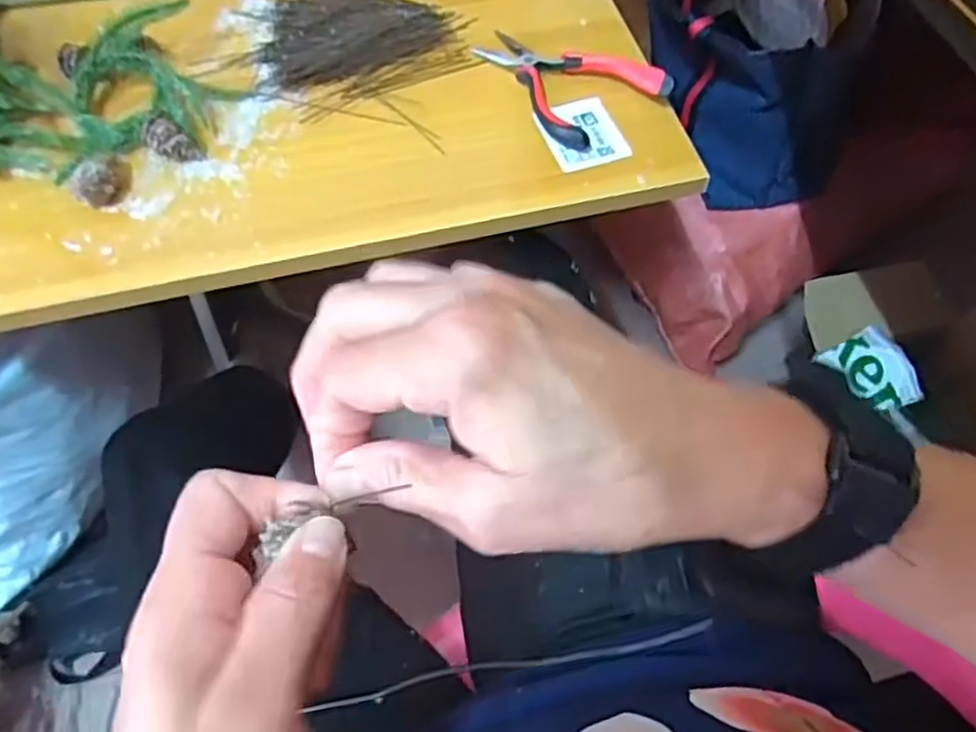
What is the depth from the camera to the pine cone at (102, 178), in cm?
44.0
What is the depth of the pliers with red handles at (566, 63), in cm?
49.7
